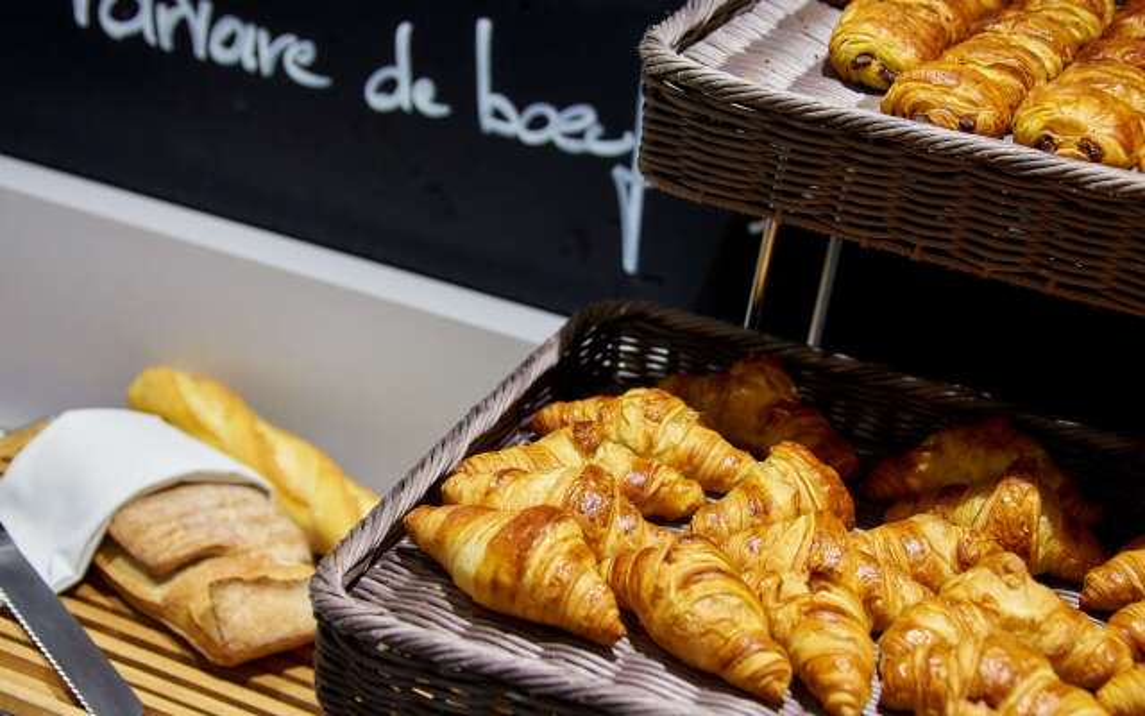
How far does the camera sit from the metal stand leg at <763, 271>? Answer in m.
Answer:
Roughly 1.275 metres from the viewpoint.
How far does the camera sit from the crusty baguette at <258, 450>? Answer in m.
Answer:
Roughly 1.498 metres from the viewpoint.
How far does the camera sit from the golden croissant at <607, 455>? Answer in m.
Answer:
Roughly 1.130 metres from the viewpoint.
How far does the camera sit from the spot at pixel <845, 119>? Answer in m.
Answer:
Roughly 1.040 metres from the viewpoint.
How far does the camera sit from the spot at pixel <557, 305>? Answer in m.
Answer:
Roughly 1.518 metres from the viewpoint.
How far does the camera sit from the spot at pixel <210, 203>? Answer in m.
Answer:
Roughly 1.599 metres from the viewpoint.
